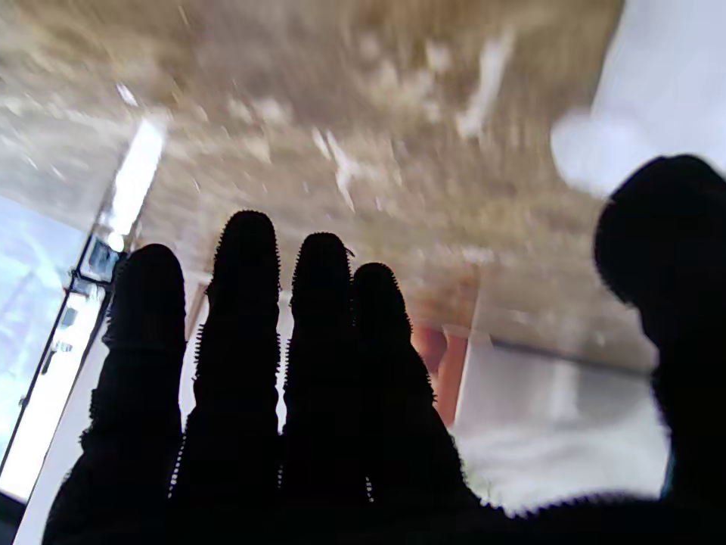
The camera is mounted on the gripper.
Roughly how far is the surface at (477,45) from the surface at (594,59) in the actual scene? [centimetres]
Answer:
Roughly 2.7 cm
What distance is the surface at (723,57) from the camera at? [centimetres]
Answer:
Roughly 9.7 cm
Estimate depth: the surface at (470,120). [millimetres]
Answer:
Roughly 137 mm
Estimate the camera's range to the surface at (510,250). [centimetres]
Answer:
Roughly 24.5 cm
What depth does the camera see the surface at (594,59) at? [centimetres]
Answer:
Roughly 10.4 cm
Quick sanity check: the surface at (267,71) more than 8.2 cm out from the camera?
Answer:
Yes
